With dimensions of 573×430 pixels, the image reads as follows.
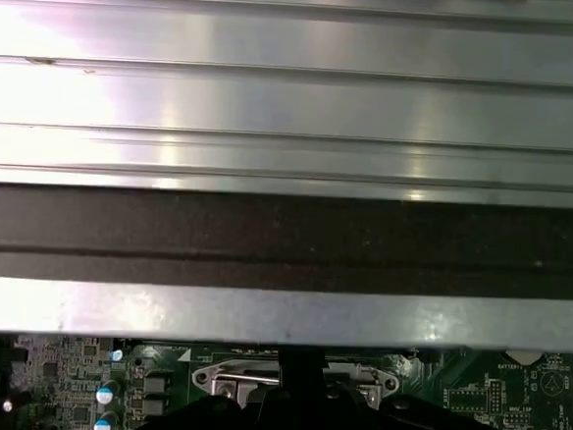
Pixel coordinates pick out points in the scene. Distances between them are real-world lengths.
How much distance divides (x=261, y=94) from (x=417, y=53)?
9.6 centimetres

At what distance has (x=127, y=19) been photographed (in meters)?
0.226

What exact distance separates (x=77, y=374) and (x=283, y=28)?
0.219 m

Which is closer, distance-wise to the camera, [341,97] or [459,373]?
[459,373]

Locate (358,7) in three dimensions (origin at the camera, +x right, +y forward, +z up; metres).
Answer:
(0.043, 0.232, 0.124)

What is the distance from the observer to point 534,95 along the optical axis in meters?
0.233

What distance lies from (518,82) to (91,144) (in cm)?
25.6

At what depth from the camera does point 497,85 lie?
233mm

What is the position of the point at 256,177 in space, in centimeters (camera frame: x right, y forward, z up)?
(-1.8, 23.0, 2.2)

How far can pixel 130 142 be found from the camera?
22.7 centimetres

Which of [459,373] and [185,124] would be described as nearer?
[459,373]

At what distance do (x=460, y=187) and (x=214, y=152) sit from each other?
148 millimetres

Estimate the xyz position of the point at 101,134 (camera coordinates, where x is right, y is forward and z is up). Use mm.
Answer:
(-109, 226, 48)

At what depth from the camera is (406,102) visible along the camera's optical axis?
0.231 m

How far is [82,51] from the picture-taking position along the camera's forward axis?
0.737 feet

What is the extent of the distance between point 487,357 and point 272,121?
0.566 ft

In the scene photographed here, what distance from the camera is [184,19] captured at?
0.227 metres

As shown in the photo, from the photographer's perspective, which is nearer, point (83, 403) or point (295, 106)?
point (83, 403)

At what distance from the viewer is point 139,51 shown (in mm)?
226

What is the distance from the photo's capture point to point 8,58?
0.223 metres

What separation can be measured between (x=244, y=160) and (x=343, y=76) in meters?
0.077
